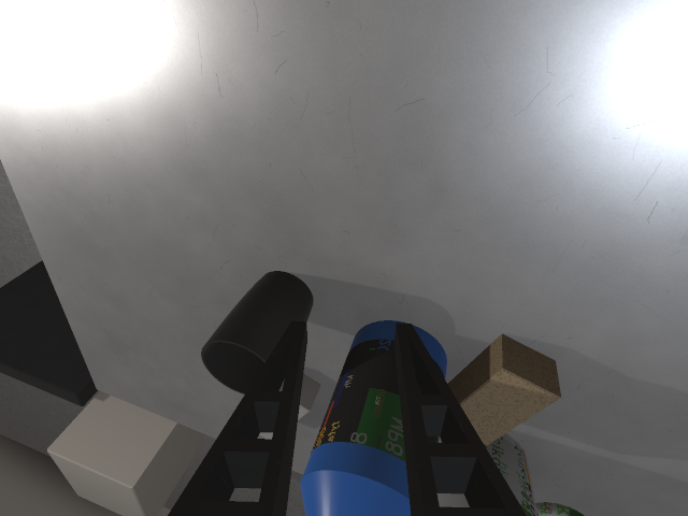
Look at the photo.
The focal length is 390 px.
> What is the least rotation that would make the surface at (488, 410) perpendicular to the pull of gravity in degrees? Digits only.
0
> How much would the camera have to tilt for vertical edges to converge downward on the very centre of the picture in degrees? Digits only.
40
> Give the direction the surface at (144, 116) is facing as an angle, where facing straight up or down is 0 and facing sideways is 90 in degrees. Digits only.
0
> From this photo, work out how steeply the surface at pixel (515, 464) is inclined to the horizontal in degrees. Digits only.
84
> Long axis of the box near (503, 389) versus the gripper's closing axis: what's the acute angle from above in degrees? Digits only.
69
